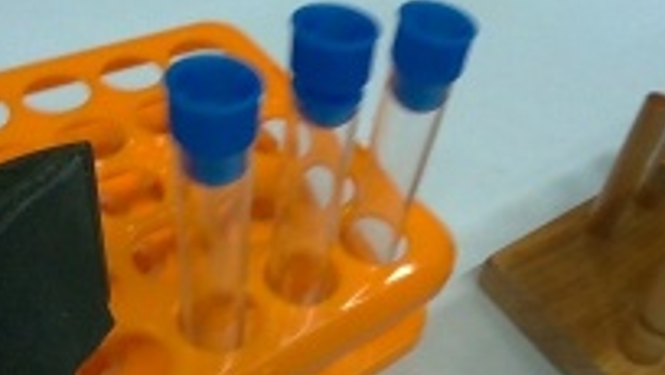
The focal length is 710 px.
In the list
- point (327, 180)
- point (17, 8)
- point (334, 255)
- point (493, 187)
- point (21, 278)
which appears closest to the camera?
point (21, 278)

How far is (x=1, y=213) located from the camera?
0.232ft

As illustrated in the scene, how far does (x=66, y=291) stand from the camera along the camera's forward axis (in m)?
0.082

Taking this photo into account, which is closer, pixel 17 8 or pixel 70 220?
pixel 70 220

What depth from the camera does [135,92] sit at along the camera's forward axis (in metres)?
0.212

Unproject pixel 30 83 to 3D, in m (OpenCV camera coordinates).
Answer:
(-0.086, -0.030, 0.207)

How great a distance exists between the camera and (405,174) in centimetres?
16.2

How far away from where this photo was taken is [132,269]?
0.170m

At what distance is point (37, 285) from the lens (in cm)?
7.6

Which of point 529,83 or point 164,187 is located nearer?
point 164,187

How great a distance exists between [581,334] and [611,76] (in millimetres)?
179

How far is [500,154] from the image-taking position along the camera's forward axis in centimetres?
29.1

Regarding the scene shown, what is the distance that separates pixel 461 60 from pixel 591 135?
0.635ft

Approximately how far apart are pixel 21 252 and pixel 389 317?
0.117 metres

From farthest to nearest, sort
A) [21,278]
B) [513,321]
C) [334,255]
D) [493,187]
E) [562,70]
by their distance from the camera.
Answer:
1. [562,70]
2. [493,187]
3. [513,321]
4. [334,255]
5. [21,278]

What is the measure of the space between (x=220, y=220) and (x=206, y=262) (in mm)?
12

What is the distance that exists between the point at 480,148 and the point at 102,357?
0.183m

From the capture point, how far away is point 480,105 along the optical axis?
31.2 centimetres

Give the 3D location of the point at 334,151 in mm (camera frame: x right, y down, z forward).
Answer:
(1, -7, 142)

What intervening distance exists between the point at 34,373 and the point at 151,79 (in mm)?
228

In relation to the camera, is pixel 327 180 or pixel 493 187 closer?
pixel 327 180

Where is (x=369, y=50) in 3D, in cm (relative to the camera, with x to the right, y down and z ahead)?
(0.7, -2.5, 12.6)

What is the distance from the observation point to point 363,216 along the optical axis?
0.172 m
